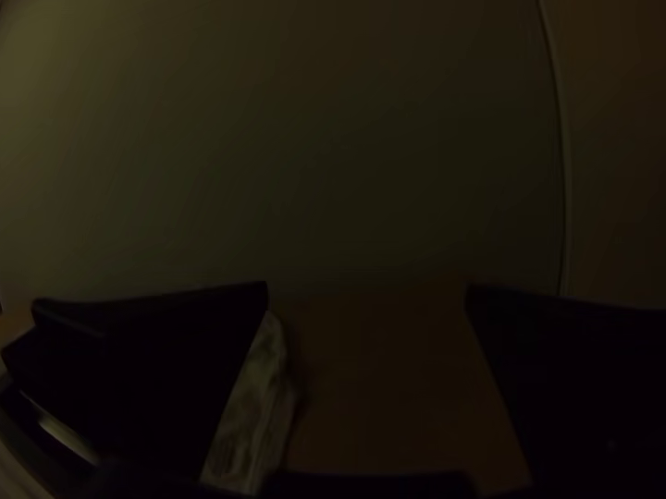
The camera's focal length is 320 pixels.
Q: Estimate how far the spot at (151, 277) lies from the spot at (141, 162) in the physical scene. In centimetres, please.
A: 24.7 centimetres
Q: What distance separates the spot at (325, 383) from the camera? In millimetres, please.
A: 329 millimetres
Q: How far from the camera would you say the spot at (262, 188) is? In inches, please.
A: 22.5 inches
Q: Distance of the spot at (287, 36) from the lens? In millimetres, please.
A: 502 millimetres
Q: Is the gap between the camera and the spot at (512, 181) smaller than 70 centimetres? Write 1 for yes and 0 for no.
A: 1
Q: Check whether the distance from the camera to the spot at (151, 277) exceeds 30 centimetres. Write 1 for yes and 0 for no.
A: 1
